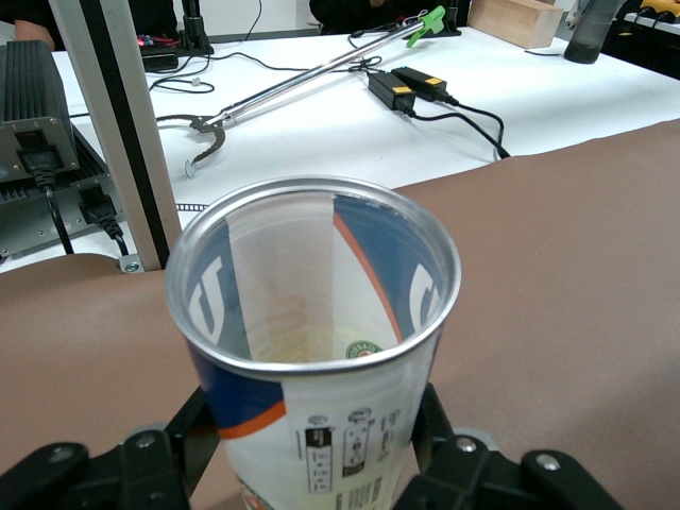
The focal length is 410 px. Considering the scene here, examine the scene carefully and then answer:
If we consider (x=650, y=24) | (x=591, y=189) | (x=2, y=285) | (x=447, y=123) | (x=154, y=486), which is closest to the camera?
(x=154, y=486)

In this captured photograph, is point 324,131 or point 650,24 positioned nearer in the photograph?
point 324,131

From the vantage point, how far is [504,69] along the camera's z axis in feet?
2.99

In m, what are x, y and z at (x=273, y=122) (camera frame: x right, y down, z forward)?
(-0.109, -0.214, 0.643)

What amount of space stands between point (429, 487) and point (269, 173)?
1.599ft

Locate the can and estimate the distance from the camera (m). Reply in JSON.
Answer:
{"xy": [319, 351], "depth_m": 0.194}

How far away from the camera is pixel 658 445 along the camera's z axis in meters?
0.29

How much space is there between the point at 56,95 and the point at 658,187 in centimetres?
73.2

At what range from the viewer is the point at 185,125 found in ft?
2.02

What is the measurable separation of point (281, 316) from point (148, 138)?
193 millimetres

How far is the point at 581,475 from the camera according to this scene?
98 mm

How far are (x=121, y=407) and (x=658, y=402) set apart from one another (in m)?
0.39

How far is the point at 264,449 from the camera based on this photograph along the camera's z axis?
0.376 feet

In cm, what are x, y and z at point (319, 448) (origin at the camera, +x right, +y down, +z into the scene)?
(-0.6, 5.1, 11.0)

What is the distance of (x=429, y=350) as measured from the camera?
11.0cm

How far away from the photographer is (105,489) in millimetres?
101

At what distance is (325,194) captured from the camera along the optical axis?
153 mm

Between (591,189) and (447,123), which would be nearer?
(591,189)
